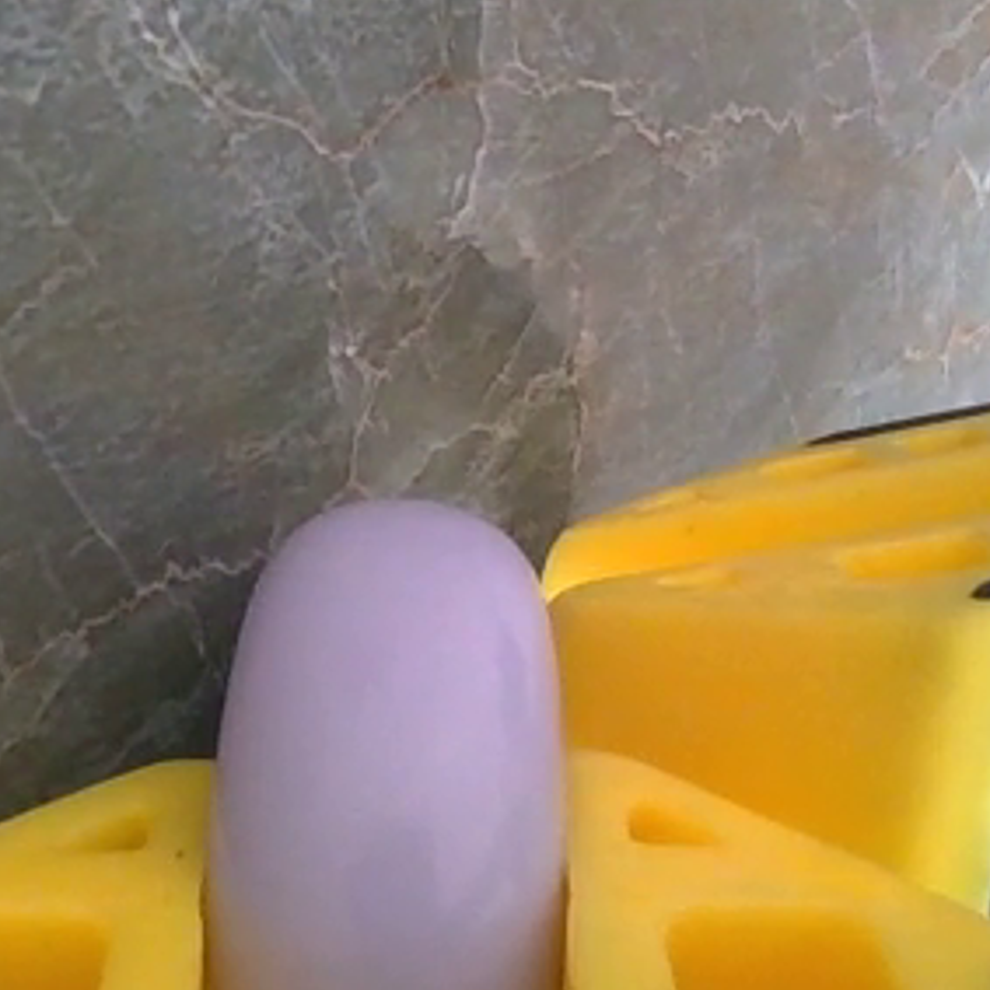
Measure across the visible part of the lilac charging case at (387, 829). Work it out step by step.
Actual size ~ 1.9 cm
Edges: (211, 827), (561, 832)
Size in pixels = sqrt((561 - 211)**2 + (832 - 827)**2) = 350 px
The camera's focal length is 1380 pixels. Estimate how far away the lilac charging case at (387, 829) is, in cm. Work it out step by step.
Distance from the camera = focal length * actual size / size in pixels = 1380 * 1.9 / 350 = 7.5 cm
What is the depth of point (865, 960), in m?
0.067
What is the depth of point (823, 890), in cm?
7.1
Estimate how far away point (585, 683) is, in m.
0.102
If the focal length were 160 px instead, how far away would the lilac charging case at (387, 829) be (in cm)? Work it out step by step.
Distance from the camera = focal length * actual size / size in pixels = 160 * 1.9 / 350 = 0.9 cm
